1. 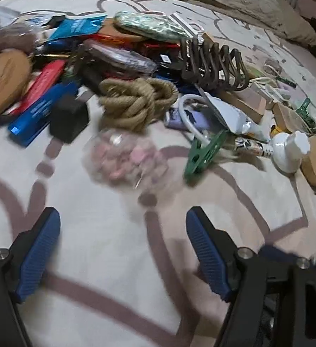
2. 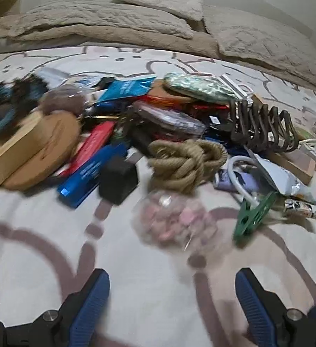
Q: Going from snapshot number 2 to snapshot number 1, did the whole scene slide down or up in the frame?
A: up
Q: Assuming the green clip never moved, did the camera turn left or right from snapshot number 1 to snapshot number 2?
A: left
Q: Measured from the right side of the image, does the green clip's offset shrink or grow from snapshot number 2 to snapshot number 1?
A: grow
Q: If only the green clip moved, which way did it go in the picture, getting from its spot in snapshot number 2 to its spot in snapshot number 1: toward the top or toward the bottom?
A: toward the top
